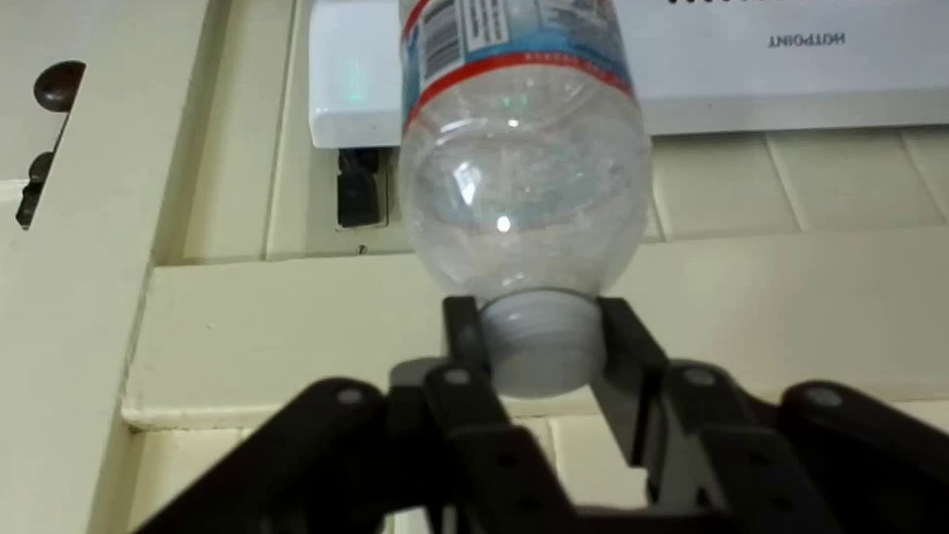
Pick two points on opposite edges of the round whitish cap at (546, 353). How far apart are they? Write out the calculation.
Physical span ≈ 2.4 cm
Edge pixels: (535, 290), (554, 395)
Apparent span = sqrt((554 - 535)^2 + (395 - 290)^2) = 107 px
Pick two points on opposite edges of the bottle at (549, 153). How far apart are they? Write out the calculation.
Physical span ≈ 5.9 cm
Edge pixels: (401, 153), (648, 153)
Apparent span = 648 - 401 = 247 px
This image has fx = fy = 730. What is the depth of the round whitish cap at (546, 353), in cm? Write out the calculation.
Distance = focal length * physical span / apparent span = 730 * 2.4 / 107 = 16.4 cm
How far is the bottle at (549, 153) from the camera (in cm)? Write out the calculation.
Distance = focal length * physical span / apparent span = 730 * 5.9 / 247 = 17.4 cm
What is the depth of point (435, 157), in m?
0.173
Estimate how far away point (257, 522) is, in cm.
9.1
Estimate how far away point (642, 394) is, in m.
0.135
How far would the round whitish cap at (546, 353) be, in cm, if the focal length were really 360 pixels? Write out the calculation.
Distance = focal length * physical span / apparent span = 360 * 2.4 / 107 = 8.1 cm
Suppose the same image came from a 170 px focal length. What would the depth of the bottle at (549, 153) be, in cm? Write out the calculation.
Distance = focal length * physical span / apparent span = 170 * 5.9 / 247 = 4.1 cm
